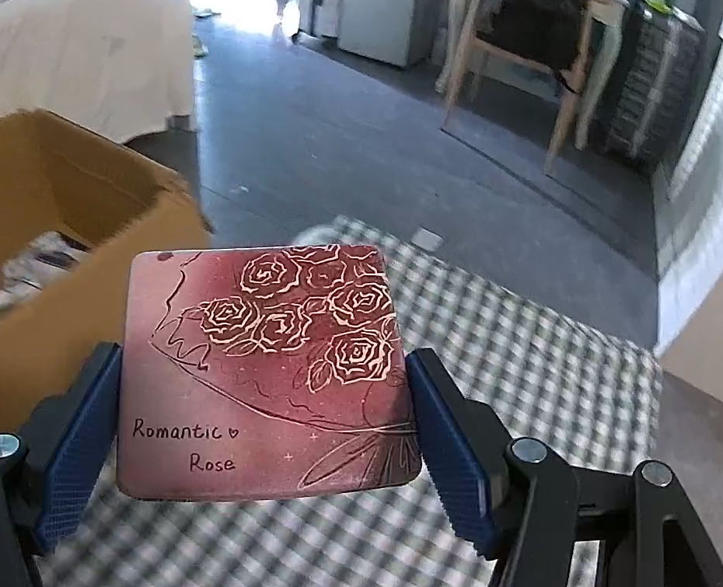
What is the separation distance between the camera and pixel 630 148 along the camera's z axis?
6.049 feet

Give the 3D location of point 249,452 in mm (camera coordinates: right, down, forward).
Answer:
(-24, 36, 101)

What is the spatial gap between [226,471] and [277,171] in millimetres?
1441

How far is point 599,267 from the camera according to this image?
4.513 ft

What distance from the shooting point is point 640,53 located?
61.89 inches

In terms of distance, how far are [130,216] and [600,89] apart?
2051 millimetres

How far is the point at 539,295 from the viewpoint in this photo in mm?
1248

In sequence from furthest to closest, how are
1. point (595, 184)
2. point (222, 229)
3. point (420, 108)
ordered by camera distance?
point (420, 108) → point (595, 184) → point (222, 229)

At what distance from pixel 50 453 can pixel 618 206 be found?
1935mm

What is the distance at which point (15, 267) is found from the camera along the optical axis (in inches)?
13.57

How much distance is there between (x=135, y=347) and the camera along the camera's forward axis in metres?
0.11

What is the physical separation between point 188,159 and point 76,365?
4.365 ft

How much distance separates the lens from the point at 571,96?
58.23 inches

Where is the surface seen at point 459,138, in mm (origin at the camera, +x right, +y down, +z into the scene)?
(397, -586, 1783)

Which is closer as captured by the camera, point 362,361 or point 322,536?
point 362,361

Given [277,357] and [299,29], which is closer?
[277,357]

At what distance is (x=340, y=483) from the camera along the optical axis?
10.4 centimetres

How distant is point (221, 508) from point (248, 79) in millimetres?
2031

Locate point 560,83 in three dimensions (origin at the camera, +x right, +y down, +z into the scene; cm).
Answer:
(72.2, -68.5, 145.4)

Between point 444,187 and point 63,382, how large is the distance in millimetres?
1417

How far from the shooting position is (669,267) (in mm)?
1330

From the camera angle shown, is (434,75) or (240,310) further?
(434,75)

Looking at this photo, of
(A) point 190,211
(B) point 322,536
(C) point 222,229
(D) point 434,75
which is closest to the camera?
(B) point 322,536
